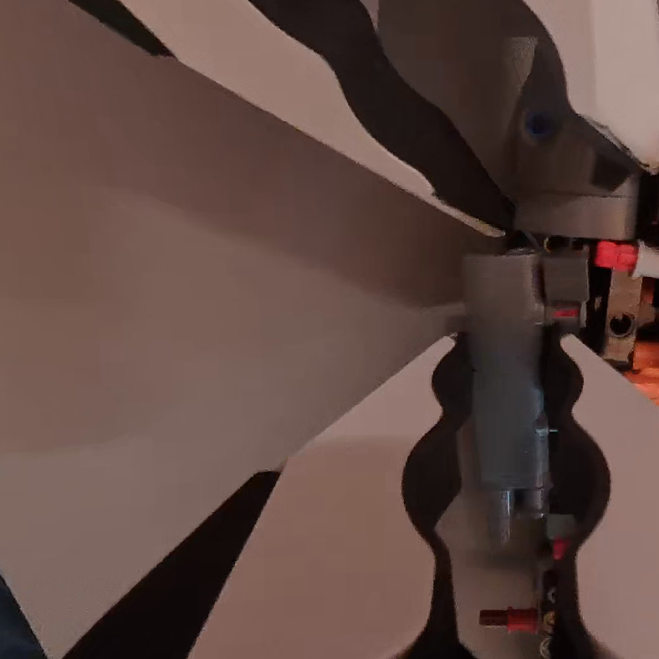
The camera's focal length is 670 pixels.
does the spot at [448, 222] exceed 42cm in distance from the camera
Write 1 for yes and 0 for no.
0
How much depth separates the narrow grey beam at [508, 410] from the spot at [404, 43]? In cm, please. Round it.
The spot at [404, 43] is 3cm farther back.
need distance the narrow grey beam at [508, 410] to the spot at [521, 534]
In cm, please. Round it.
Somewhere around 7cm.
